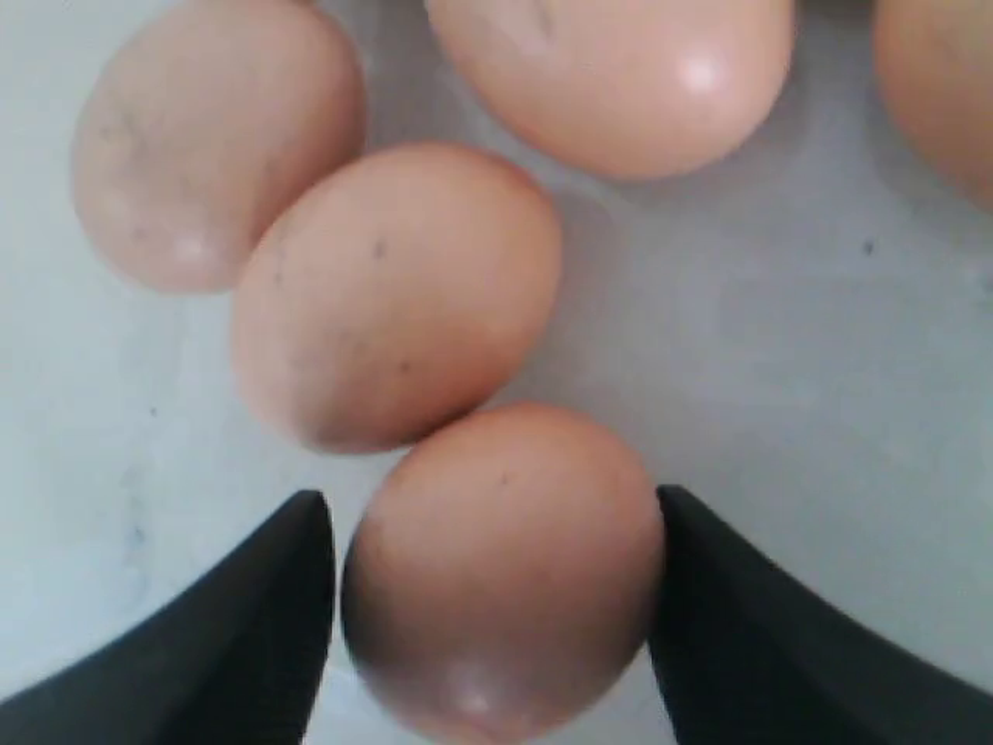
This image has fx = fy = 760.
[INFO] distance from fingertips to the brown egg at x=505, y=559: 1.1 inches
